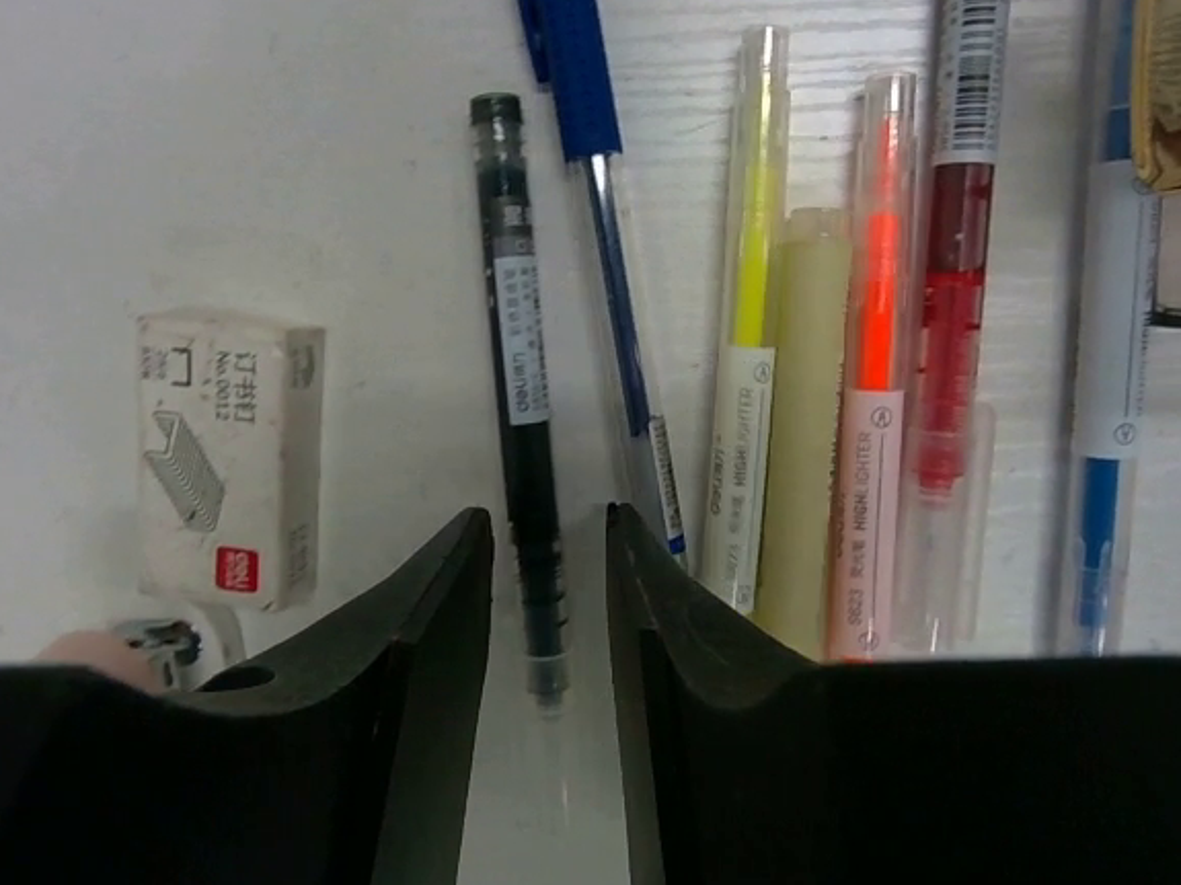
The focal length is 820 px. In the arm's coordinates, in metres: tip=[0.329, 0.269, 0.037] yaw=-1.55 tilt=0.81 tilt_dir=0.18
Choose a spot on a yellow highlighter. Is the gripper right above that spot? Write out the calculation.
Yellow highlighter: at (758, 167)
Spot straight below the gripper: (548, 523)
Gap right in the picture ≈ 0.037 m
Gap up in the picture ≈ 0.063 m
Picture right, in the arm's axes = (cos(yaw), sin(yaw)) = (cos(-1.55), sin(-1.55)) = (0.021, -1.000)
Picture up, in the arm's axes = (-sin(yaw), cos(yaw)) = (1.000, 0.021)
Move = gap right × picture right + gap up × picture up = 0.037 × (0.021, -1.000) + 0.063 × (1.000, 0.021) = (0.064, -0.036) m
Target = tip + move = (0.329, 0.269) + (0.064, -0.036) = (0.393, 0.233) m
Distance to move = √(0.064² + (-0.036)²) = 0.073 m
Lined up (within 0.02 m)? 0.073 ≥ 0.02, so no
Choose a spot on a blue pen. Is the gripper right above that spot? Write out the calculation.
Blue pen: at (1122, 222)
Spot straight below the gripper: (548, 523)
Gap right in the picture ≈ 0.095 m
Gap up in the picture ≈ 0.051 m
Picture right, in the arm's axes = (cos(yaw), sin(yaw)) = (cos(-1.55), sin(-1.55)) = (0.021, -1.000)
Picture up, in the arm's axes = (-sin(yaw), cos(yaw)) = (1.000, 0.021)
Move = gap right × picture right + gap up × picture up = 0.095 × (0.021, -1.000) + 0.051 × (1.000, 0.021) = (0.053, -0.094) m
Target = tip + move = (0.329, 0.269) + (0.053, -0.094) = (0.382, 0.175) m
Distance to move = √(0.053² + (-0.094)²) = 0.108 m
Lined up (within 0.02 m)? 0.108 ≥ 0.02, so no
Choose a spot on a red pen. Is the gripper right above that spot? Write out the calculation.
Red pen: at (968, 130)
Spot straight below the gripper: (548, 523)
Gap right in the picture ≈ 0.071 m
Gap up in the picture ≈ 0.068 m
Picture right, in the arm's axes = (cos(yaw), sin(yaw)) = (cos(-1.55), sin(-1.55)) = (0.021, -1.000)
Picture up, in the arm's axes = (-sin(yaw), cos(yaw)) = (1.000, 0.021)
Move = gap right × picture right + gap up × picture up = 0.071 × (0.021, -1.000) + 0.068 × (1.000, 0.021) = (0.069, -0.070) m
Target = tip + move = (0.329, 0.269) + (0.069, -0.070) = (0.398, 0.199) m
Distance to move = √(0.069² + (-0.070)²) = 0.098 m
Lined up (within 0.02 m)? 0.098 ≥ 0.02, so no
